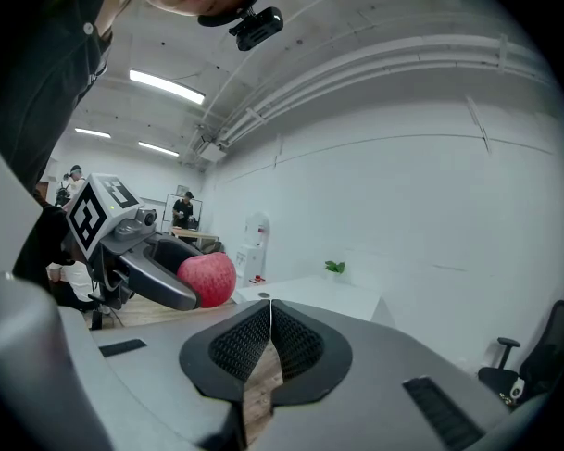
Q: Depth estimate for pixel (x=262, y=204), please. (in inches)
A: About 83.9in.
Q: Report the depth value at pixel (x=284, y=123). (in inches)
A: About 82.0in.
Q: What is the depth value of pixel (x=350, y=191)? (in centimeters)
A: About 126.3cm.
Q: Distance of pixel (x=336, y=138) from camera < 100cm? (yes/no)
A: No.
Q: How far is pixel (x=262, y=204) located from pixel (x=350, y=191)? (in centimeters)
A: About 129.3cm.
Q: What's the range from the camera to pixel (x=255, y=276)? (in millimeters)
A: About 1842mm.
